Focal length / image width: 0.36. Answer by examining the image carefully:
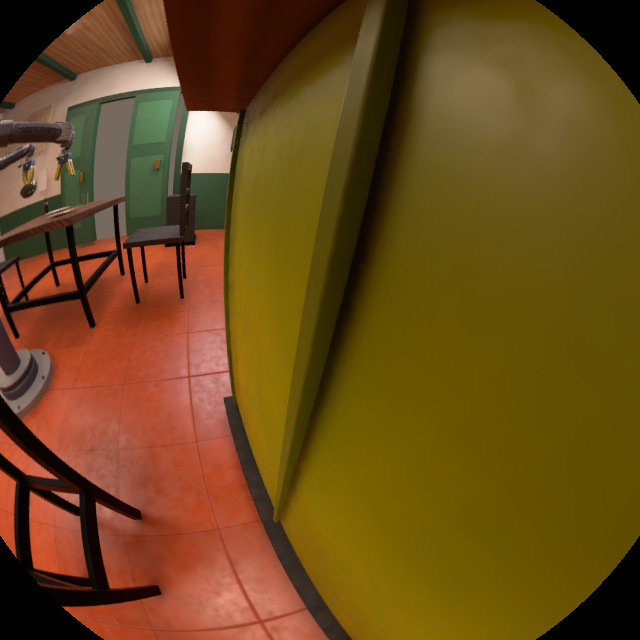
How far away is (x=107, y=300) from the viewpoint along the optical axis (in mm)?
1307

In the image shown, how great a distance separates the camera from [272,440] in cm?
31.6

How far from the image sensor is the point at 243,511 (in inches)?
22.11

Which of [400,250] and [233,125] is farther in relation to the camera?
[233,125]

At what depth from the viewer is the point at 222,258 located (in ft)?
7.626

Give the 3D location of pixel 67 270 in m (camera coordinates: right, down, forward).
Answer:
(-3.011, -0.590, 1.537)

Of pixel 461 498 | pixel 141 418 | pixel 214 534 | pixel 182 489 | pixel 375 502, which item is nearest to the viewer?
pixel 461 498

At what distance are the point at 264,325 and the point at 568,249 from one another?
260 mm

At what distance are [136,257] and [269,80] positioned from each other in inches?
110.16

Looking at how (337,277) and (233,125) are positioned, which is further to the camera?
(233,125)

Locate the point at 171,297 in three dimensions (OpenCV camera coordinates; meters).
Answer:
(-1.136, -0.172, 1.524)

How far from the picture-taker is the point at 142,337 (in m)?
1.115

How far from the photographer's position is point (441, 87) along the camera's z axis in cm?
4.1

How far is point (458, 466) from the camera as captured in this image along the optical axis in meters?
0.058

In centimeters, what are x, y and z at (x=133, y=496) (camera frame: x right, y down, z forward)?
(-65.6, 62.1, 45.5)

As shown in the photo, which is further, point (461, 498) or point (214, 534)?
point (214, 534)

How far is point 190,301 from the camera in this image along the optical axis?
1.530 metres

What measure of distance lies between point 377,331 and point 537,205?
0.073 meters

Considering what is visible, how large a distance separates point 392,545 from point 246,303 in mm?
348

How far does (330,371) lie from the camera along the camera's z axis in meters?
0.131

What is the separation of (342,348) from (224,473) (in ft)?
2.777

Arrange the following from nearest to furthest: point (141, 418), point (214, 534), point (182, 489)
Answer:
point (214, 534)
point (182, 489)
point (141, 418)

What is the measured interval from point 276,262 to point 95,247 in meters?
3.992
